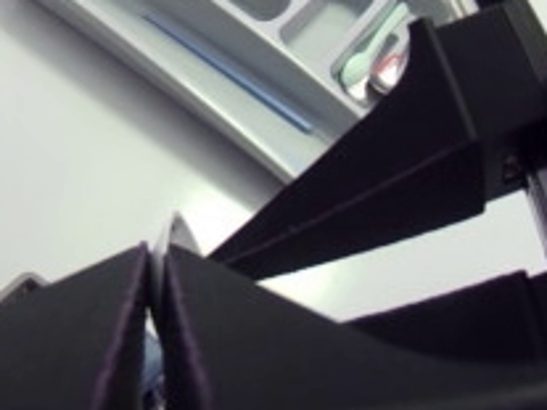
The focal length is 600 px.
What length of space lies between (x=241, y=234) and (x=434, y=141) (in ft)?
0.154

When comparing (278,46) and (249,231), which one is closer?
(249,231)

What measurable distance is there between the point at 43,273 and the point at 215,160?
0.499 ft

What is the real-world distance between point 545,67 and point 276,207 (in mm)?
65

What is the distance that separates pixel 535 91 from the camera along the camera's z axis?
0.361 feet

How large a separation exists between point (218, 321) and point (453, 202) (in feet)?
0.237

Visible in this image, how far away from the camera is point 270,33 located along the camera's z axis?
1.507 feet

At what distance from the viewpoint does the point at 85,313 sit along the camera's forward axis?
70mm

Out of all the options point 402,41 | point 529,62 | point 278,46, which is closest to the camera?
point 529,62

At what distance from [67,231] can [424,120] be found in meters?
0.326

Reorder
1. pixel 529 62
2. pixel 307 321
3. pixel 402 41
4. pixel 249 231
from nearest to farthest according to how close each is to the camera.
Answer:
pixel 307 321 < pixel 529 62 < pixel 249 231 < pixel 402 41

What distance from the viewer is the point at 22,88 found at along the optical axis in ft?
1.422

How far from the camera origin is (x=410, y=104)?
0.118 meters

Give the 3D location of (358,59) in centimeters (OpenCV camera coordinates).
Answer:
(7.7, -12.5, 51.3)

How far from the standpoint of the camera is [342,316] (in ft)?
1.360

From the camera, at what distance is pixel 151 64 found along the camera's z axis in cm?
41.5

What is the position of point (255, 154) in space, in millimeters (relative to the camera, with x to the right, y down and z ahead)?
(-13, -35, 420)

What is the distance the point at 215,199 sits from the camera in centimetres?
43.1

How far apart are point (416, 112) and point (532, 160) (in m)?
0.029

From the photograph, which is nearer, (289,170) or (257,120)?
(289,170)

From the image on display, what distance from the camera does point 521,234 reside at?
1.594 ft

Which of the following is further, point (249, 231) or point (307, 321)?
point (249, 231)

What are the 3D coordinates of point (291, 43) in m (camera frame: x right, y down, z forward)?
(0.018, -0.138, 0.506)
